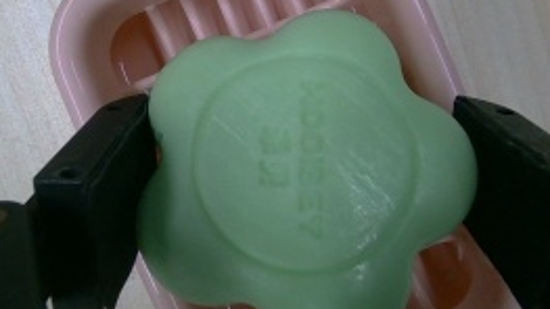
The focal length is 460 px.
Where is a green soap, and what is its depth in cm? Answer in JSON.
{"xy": [314, 180], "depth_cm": 6.9}
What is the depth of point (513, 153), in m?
0.074
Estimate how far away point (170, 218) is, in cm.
7.5
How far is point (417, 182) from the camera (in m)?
0.070
